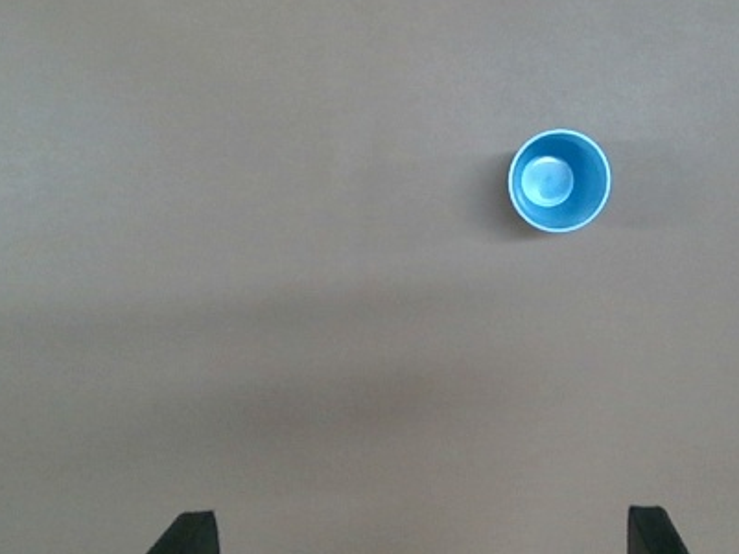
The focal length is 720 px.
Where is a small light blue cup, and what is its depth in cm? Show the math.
Position in the image: (559, 186)
Edge pixels: (523, 217), (596, 144)
Size in the image = sqrt((596 - 523)^2 + (217 - 144)^2) = 103 px
Physical size: about 8.8 cm
Depth = focal length * physical size / size in the image = 720 * 8.8 / 103 = 61.5 cm
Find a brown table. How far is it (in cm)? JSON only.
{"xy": [155, 92], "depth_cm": 65.1}
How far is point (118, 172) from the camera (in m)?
0.662
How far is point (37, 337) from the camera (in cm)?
68.5
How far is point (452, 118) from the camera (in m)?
0.647
